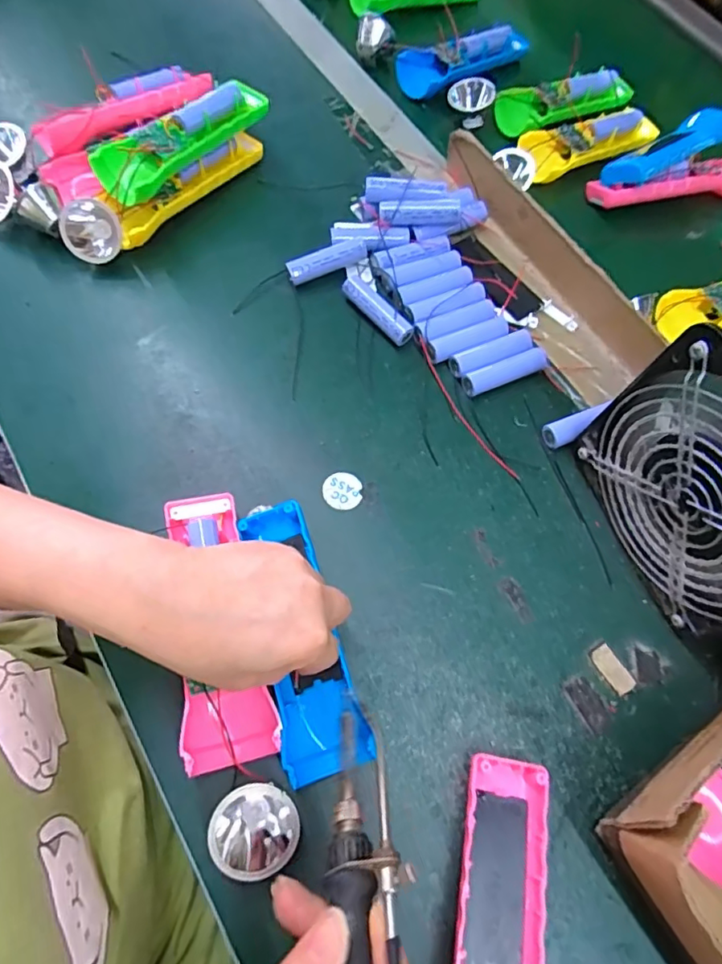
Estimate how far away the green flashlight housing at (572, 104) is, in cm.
54.2
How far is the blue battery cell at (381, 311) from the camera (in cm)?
42.3
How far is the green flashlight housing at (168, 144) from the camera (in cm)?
43.2
